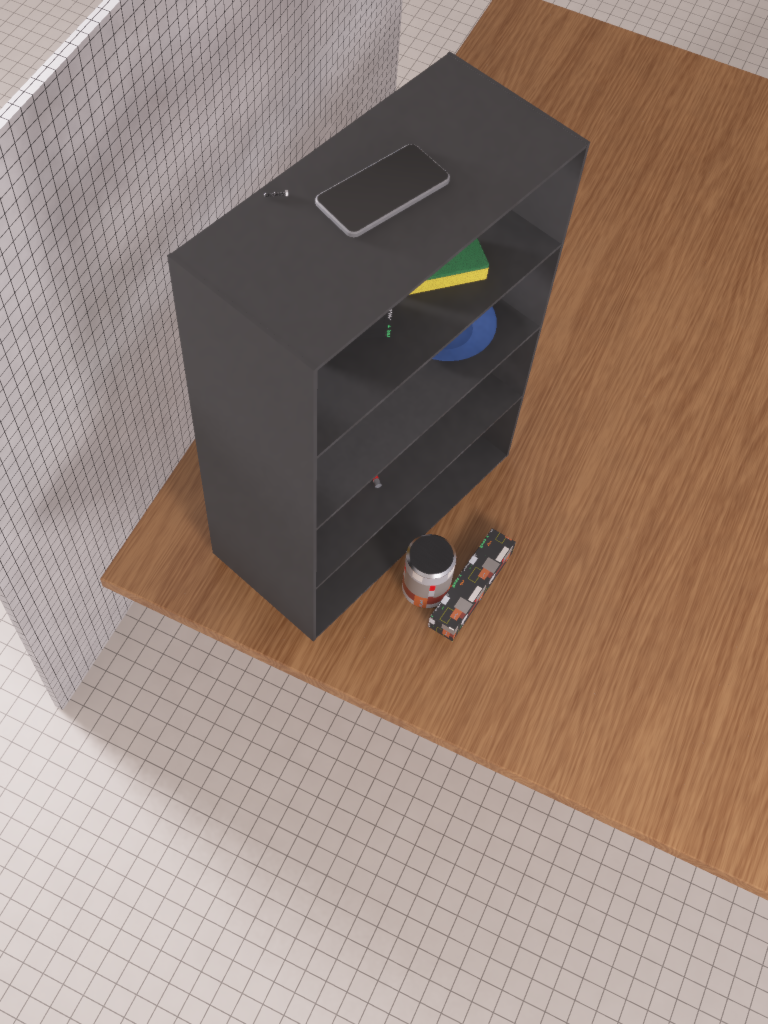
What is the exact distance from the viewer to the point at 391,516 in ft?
5.678

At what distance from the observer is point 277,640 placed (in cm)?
181.4

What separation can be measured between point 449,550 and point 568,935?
41.53 inches

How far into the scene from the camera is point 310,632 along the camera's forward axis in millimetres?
1796

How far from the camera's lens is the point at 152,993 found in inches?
91.51

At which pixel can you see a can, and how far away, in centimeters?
(428, 570), 176.2 centimeters

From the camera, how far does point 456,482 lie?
1.964 meters

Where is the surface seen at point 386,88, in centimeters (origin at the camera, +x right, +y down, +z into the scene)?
(0.6, -102.7, 291.6)

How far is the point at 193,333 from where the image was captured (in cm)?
137.9

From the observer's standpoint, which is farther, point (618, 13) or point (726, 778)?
point (618, 13)

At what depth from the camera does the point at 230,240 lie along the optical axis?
51.50 inches

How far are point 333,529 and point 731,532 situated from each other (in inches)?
26.65

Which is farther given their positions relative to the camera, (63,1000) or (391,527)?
(63,1000)

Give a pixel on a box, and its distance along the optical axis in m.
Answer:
(471, 584), 1.834 m

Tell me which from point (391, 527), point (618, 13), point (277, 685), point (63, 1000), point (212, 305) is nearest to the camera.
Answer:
point (212, 305)

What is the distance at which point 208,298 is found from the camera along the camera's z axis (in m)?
1.290

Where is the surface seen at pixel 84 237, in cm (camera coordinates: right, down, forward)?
(-46.3, -42.4, 185.9)

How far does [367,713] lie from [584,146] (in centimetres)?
152.4

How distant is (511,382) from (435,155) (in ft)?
1.713
